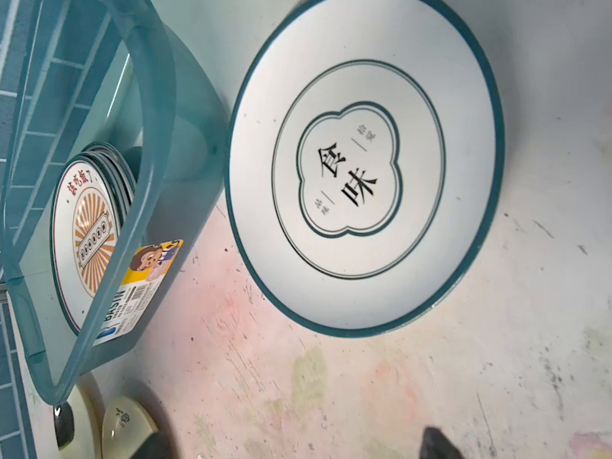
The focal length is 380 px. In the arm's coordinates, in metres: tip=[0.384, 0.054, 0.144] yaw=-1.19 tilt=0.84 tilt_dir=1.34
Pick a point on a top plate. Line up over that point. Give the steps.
Top plate: pixel (366, 167)
Spot straight below the gripper: (461, 332)
Offset right in the image ≈ -0.053 m
Offset up in the image ≈ 0.082 m
Image right, in the arm's axes = (cos(yaw), sin(yaw)) = (cos(-1.19), sin(-1.19)) = (0.372, -0.928)
Image up, in the arm's axes = (-sin(yaw), cos(yaw)) = (0.928, 0.372)
Move = offset right × image right + offset up × image up = -0.053 × (0.372, -0.928) + 0.082 × (0.928, 0.372) = (0.056, 0.080) m
Target = tip + move = (0.384, 0.054) + (0.056, 0.080) = (0.440, 0.134) m
Length of the move = √(0.056² + 0.080²) = 0.098 m
Already lined up (within 0.02 m)? 0.098 ≥ 0.02, so no
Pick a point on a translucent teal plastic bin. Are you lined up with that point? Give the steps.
Translucent teal plastic bin: pixel (127, 107)
Spot straight below the gripper: (461, 332)
Offset right in the image ≈ -0.351 m
Offset up in the image ≈ 0.170 m
Image right, in the arm's axes = (cos(yaw), sin(yaw)) = (cos(-1.19), sin(-1.19)) = (0.372, -0.928)
Image up, in the arm's axes = (-sin(yaw), cos(yaw)) = (0.928, 0.372)
Move = offset right × image right + offset up × image up = -0.351 × (0.372, -0.928) + 0.170 × (0.928, 0.372) = (0.027, 0.389) m
Target = tip + move = (0.384, 0.054) + (0.027, 0.389) = (0.411, 0.443) m
Length of the move = √(0.027² + 0.389²) = 0.390 m
Lined up (within 0.02 m)? 0.390 ≥ 0.02, so no
